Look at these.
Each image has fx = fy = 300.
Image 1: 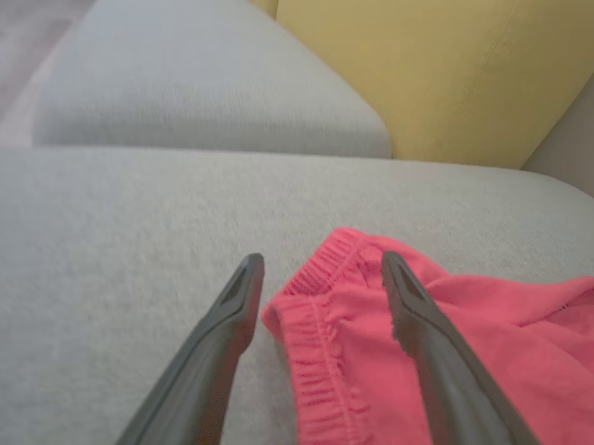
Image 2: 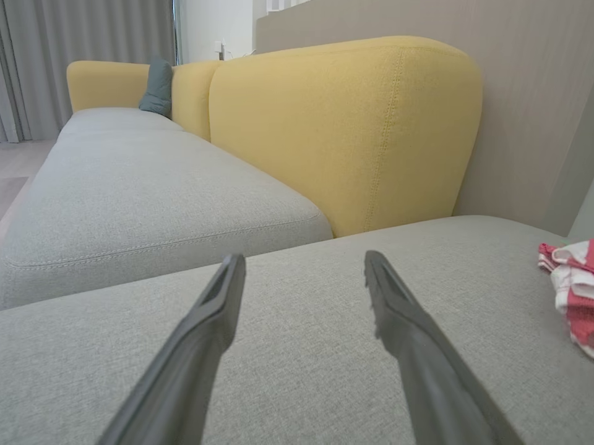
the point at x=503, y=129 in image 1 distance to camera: 53.9 cm.
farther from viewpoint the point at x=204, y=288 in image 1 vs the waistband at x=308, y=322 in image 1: The point at x=204, y=288 in image 1.
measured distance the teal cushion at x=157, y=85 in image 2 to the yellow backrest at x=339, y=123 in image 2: 189.9 cm.
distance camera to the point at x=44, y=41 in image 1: 139.0 cm.
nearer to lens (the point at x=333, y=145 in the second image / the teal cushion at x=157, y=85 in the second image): The point at x=333, y=145 in the second image.
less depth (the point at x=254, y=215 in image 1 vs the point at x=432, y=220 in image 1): The point at x=254, y=215 in image 1.
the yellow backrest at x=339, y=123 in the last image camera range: 63.2 cm.
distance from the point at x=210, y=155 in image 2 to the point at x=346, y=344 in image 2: 79.7 cm.
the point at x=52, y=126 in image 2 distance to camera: 286.0 cm.
